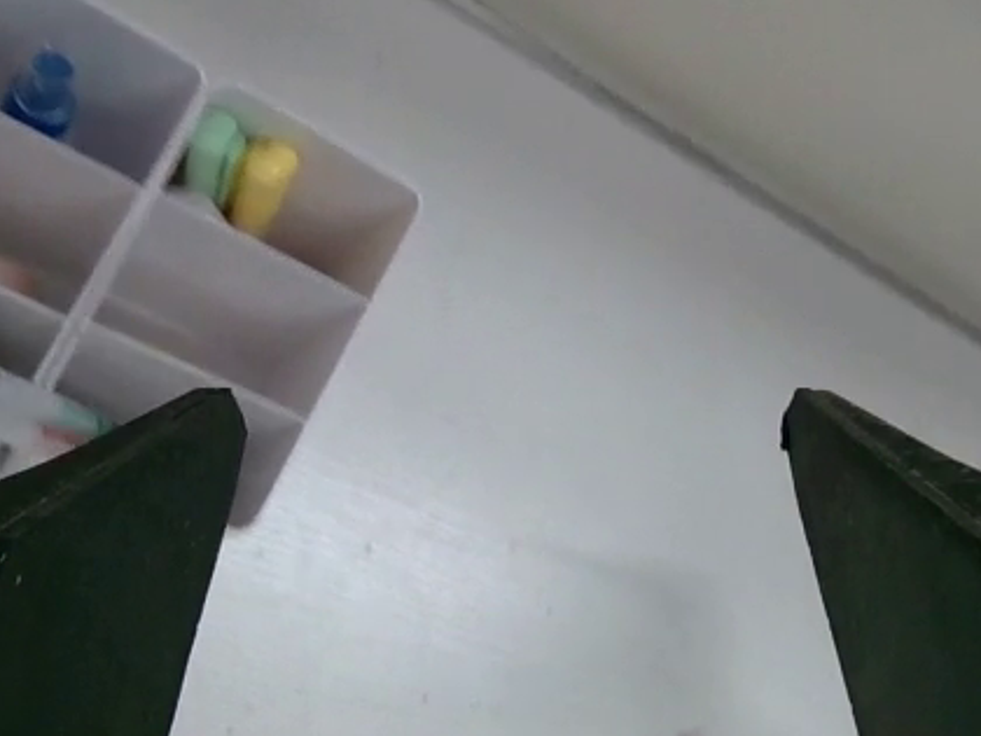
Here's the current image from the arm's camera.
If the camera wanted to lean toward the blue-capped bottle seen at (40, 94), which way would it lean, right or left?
Left.

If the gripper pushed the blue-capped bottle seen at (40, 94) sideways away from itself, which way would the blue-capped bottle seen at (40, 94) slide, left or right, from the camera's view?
Left.

